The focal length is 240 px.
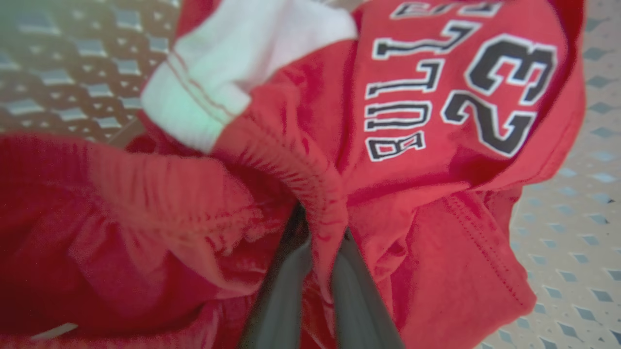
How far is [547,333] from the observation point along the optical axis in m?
0.110

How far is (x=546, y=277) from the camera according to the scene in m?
0.121

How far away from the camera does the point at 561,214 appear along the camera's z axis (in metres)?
0.120

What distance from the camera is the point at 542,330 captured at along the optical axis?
11.2 centimetres

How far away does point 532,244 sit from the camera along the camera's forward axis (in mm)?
130

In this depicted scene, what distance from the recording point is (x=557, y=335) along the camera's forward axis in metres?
0.107
